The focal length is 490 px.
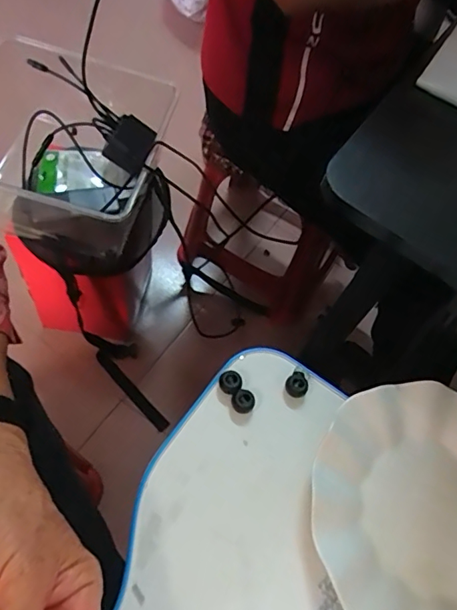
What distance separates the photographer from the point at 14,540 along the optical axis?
255 millimetres

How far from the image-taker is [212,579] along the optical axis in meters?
0.327

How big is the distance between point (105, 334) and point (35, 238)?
28.7cm

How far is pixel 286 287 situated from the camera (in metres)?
1.133

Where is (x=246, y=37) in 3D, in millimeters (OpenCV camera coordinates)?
(24, -346, 630)

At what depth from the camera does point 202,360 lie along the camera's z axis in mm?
1072

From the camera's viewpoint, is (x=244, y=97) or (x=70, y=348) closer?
(x=244, y=97)

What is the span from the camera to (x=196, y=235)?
1107 millimetres

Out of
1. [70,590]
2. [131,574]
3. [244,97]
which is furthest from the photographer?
[244,97]

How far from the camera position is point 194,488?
1.158ft

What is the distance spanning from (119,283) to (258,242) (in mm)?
445

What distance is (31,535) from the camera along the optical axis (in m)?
0.259

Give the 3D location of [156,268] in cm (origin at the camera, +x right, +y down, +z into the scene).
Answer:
(-17.8, -9.0, 121.5)

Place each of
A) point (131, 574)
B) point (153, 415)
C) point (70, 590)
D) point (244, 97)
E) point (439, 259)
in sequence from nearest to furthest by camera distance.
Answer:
point (70, 590) → point (131, 574) → point (439, 259) → point (244, 97) → point (153, 415)

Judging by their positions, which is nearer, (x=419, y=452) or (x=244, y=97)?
(x=419, y=452)

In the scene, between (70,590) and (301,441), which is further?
(301,441)

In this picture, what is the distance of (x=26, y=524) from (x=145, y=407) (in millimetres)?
777

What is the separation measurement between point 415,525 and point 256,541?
117 millimetres

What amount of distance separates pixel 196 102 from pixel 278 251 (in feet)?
2.788

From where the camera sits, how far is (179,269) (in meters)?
1.184

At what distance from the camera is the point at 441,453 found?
1.248ft

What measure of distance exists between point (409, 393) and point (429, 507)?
83 mm

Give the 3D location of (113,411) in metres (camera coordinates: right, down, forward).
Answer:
(-0.234, 0.216, 1.010)
